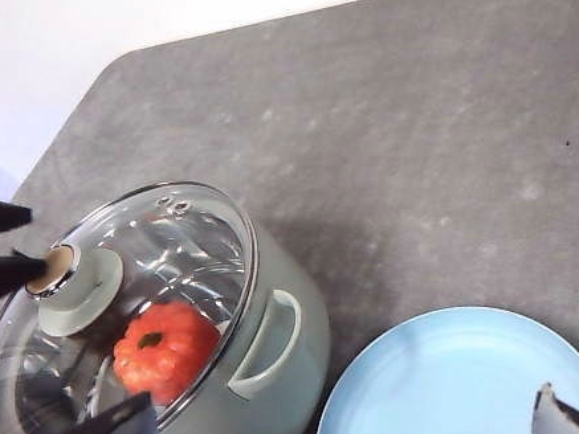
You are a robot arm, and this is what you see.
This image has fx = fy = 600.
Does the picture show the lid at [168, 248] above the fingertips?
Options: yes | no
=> yes
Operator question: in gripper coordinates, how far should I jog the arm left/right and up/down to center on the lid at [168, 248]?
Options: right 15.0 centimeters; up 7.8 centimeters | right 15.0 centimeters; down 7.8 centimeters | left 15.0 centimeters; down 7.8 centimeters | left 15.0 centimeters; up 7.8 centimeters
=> left 15.0 centimeters; down 7.8 centimeters
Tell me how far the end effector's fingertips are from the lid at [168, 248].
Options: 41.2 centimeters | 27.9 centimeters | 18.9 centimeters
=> 41.2 centimeters
